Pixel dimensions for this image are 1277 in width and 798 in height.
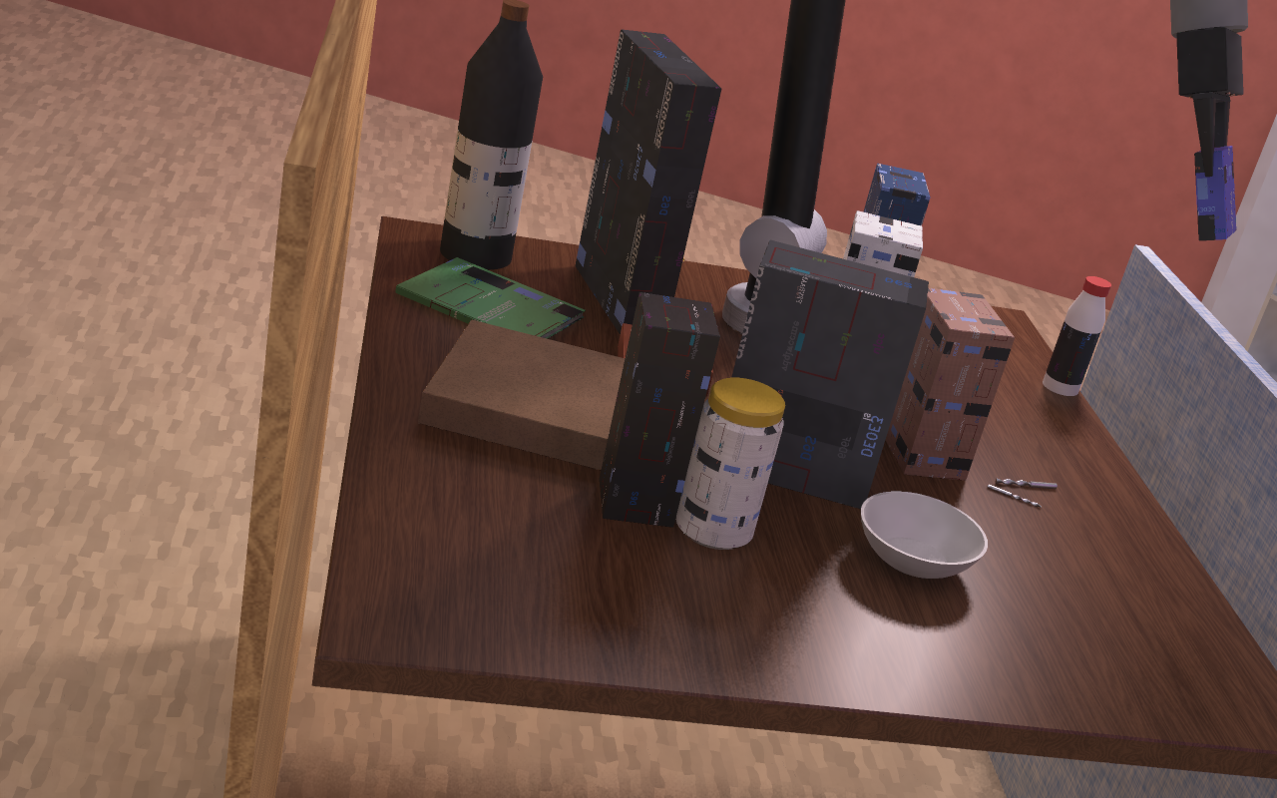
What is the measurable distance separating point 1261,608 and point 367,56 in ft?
3.790

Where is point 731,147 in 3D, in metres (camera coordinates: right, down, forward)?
(0.249, -0.673, 4.172)

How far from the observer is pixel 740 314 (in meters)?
1.838

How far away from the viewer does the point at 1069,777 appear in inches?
81.15

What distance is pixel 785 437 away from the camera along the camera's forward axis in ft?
4.994

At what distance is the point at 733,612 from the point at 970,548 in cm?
26.9

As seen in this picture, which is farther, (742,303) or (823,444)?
(742,303)

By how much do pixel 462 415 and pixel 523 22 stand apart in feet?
1.678

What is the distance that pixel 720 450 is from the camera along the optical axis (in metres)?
1.373

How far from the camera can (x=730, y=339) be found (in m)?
1.831

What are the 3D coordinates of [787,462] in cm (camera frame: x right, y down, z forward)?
(14.6, 6.2, 153.3)

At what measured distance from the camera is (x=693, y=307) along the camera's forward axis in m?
1.392

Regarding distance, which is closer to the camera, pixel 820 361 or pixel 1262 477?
pixel 820 361

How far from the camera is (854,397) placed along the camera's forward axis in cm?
148.9

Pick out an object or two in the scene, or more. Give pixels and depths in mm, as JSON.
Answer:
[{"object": "box", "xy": [657, 409], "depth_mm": 1380}]

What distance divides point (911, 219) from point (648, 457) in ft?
2.173

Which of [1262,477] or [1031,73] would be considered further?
[1031,73]

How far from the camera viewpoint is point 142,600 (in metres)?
2.250
